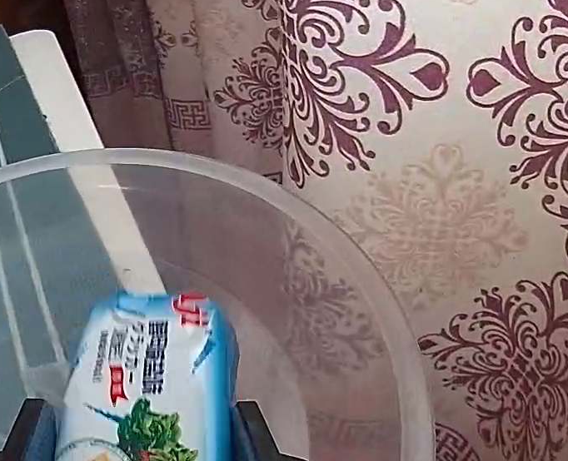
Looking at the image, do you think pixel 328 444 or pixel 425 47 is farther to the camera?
pixel 425 47

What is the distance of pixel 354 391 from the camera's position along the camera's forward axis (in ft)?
0.473

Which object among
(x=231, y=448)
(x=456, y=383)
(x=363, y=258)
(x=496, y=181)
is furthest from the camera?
(x=456, y=383)

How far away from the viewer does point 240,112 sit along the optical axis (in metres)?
0.505

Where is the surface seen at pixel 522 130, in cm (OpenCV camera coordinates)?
(10.0, -4.1, 19.1)

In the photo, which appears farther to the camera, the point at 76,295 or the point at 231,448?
the point at 76,295

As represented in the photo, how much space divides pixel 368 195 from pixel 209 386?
0.135 metres

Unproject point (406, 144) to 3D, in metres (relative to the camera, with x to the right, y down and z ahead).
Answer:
(0.050, -0.034, 0.200)

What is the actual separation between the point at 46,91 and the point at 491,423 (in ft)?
1.226

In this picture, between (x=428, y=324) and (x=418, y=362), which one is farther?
(x=428, y=324)

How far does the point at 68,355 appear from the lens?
0.168 metres

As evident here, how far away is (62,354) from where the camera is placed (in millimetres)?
168

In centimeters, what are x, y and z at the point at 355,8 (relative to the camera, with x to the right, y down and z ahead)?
(2.9, -7.9, 17.2)

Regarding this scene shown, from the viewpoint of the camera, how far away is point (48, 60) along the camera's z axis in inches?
13.98

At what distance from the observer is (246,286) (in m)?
0.190

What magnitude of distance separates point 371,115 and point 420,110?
0.77 inches

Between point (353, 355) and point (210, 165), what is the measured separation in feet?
0.299

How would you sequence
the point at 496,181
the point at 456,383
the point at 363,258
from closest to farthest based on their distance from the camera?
the point at 363,258 < the point at 496,181 < the point at 456,383

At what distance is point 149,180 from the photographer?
0.657 ft

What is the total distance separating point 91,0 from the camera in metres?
0.693

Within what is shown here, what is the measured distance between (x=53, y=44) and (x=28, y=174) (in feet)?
0.809

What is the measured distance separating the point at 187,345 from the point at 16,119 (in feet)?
0.805

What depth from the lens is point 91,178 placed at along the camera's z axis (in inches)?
7.88
